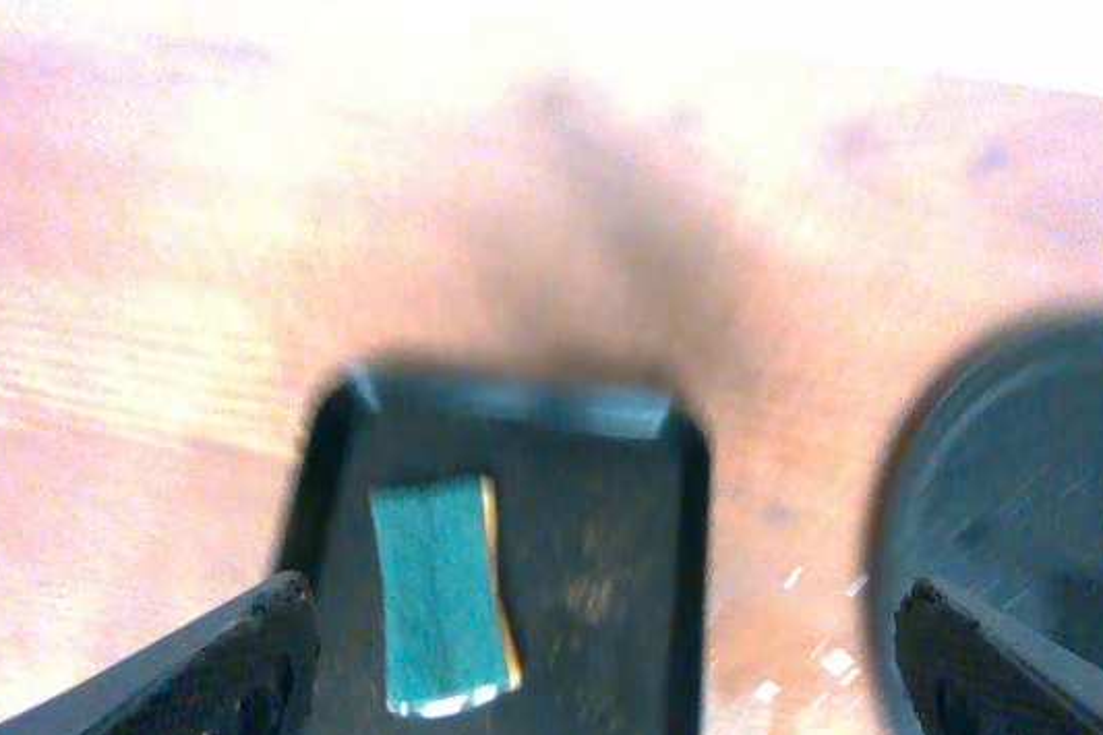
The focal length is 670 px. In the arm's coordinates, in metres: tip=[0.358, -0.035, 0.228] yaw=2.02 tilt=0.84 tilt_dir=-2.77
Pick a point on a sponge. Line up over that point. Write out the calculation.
Sponge: pixel (439, 593)
Going straight down, the gripper lands at: (561, 633)
Gap right in the image ~ -0.055 m
Gap up in the image ~ 0.015 m
Image right, in the arm's axes = (cos(yaw), sin(yaw)) = (cos(2.02), sin(2.02)) = (-0.434, 0.901)
Image up, in the arm's axes = (-sin(yaw), cos(yaw)) = (-0.901, -0.434)
Move = gap right * image right + gap up * image up = -0.055 * (-0.434, 0.901) + 0.015 * (-0.901, -0.434) = (0.010, -0.056) m
New position = tip + move = (0.358, -0.035) + (0.010, -0.056) = (0.368, -0.091) m
Distance to move = sqrt(0.010**2 + (-0.056)**2) = 0.057 m
Already lined up (within 0.02 m)? 0.057 >= 0.02, so no
